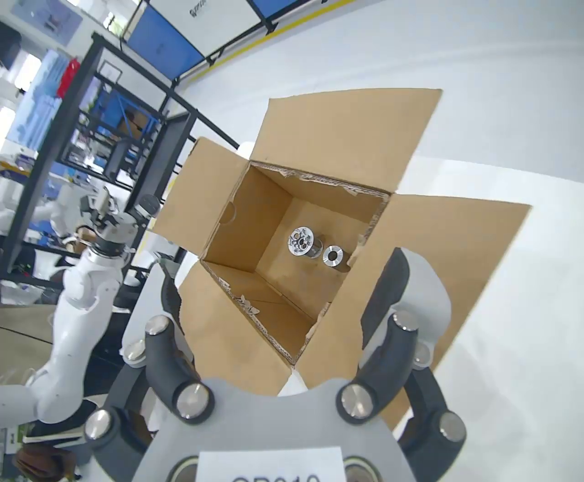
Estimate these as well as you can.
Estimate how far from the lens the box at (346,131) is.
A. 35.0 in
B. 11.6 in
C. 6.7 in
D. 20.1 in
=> B. 11.6 in
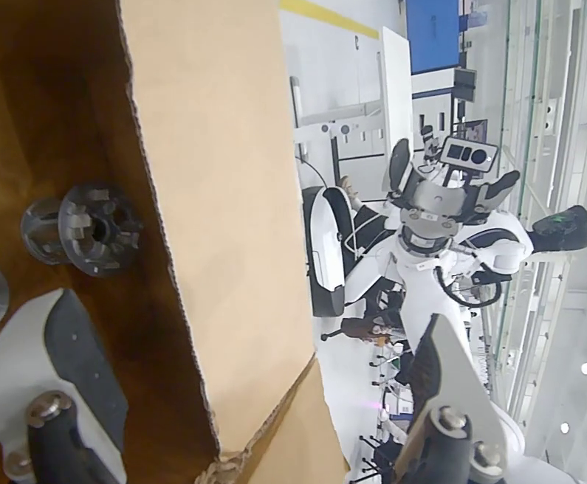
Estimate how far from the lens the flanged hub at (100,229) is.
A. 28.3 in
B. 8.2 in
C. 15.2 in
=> B. 8.2 in
